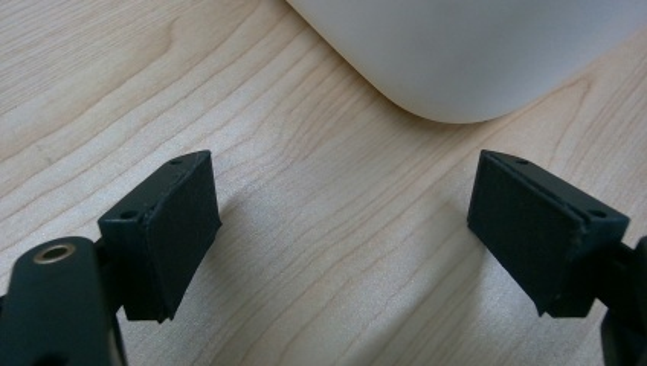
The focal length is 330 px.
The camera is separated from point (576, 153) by 120 millimeters.
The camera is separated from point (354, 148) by 117 millimeters.
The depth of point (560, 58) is 77 millimeters.
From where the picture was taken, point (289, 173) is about 113 millimeters away.
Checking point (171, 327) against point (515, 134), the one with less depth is point (171, 327).
